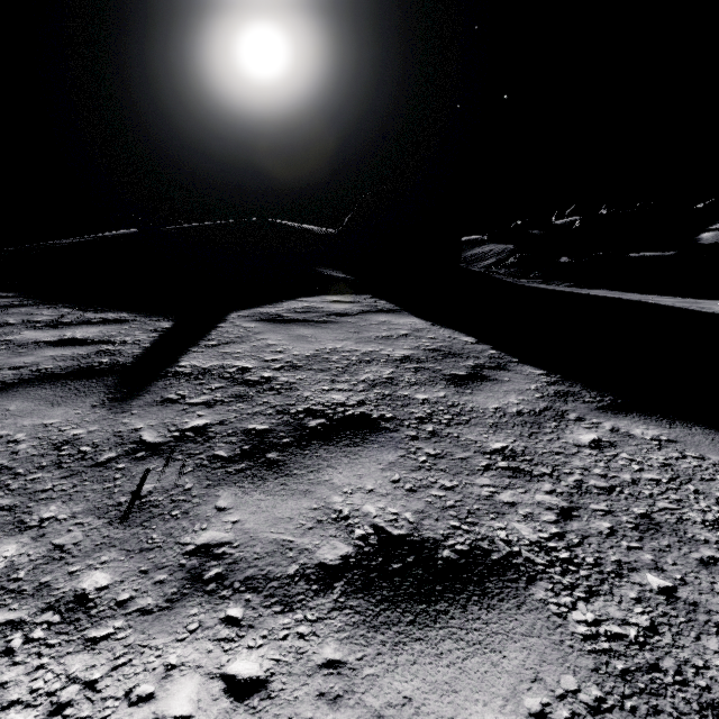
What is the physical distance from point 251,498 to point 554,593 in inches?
46.8

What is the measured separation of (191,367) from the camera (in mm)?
3102

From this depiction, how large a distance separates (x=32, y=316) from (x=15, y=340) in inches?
55.0

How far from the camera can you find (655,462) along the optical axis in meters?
1.89

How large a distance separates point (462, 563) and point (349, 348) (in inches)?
105

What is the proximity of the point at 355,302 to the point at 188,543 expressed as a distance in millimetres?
5680

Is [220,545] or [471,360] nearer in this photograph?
[220,545]

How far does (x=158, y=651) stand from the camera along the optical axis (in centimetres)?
98

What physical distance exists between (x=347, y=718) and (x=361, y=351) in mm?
3021

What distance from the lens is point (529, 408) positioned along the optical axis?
252cm

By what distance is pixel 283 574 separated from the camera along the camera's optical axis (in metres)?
1.23

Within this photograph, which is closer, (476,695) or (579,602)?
(476,695)

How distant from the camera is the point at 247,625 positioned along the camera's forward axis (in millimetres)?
1052

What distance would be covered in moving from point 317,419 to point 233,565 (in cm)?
109

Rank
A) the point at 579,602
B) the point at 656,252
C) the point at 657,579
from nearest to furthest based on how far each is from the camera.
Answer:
1. the point at 579,602
2. the point at 657,579
3. the point at 656,252

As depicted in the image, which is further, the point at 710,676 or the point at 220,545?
the point at 220,545

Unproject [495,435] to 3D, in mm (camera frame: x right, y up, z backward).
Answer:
(816, -454, -2150)

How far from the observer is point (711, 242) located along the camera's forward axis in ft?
138

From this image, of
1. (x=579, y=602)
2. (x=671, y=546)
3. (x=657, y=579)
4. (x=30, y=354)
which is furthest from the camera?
(x=30, y=354)

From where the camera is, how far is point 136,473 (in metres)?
1.73

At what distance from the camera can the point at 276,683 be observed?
0.90 m

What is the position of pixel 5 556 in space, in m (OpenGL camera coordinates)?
(-1.28, -0.71, -1.30)

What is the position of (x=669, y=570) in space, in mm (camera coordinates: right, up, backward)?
(1079, -734, -1253)
